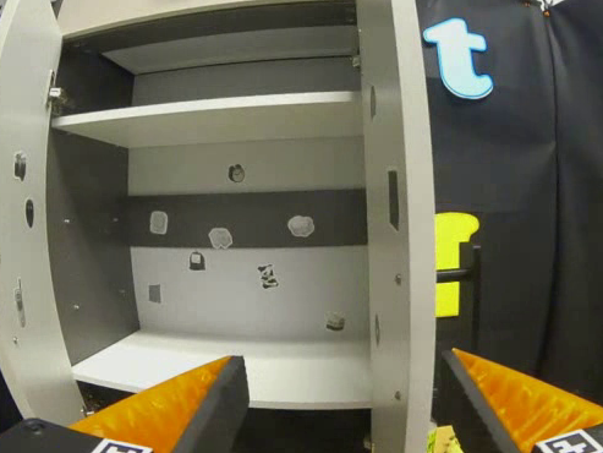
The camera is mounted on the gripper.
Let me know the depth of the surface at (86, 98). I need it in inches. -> 24.5
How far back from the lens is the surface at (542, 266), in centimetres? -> 105.9
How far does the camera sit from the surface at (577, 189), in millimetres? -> 958
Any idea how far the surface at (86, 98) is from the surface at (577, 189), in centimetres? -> 128.2
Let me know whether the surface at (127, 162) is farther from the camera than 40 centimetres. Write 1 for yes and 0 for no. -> 1
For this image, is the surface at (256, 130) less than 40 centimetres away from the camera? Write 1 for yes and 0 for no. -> 0
